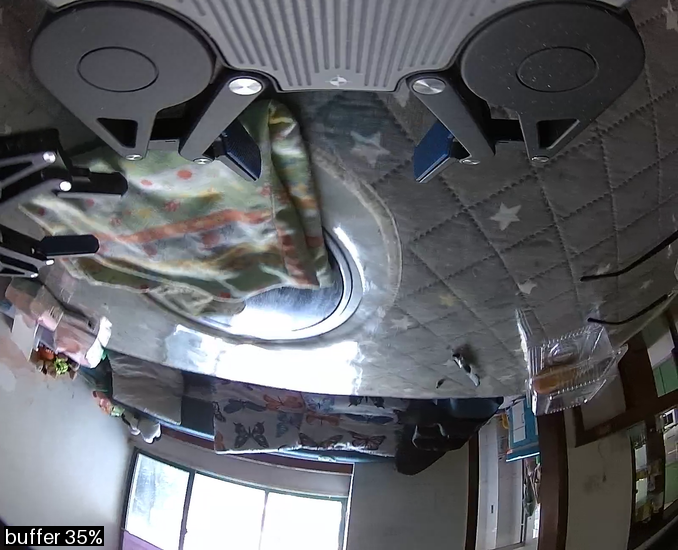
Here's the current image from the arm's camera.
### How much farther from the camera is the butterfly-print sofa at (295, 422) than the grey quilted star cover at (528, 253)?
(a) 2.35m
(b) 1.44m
b

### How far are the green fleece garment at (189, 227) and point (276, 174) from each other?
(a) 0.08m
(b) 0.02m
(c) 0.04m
a

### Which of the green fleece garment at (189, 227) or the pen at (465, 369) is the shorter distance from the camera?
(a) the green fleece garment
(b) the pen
a

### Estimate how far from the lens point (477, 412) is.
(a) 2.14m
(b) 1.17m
b

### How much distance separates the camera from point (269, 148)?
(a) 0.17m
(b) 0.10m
a

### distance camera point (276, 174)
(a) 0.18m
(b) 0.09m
a

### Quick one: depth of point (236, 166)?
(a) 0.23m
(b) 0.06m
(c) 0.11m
c

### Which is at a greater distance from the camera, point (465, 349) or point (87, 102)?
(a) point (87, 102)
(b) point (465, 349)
b

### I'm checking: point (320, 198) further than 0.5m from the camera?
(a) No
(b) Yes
a

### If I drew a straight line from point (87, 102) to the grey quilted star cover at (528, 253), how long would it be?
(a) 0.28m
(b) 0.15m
a

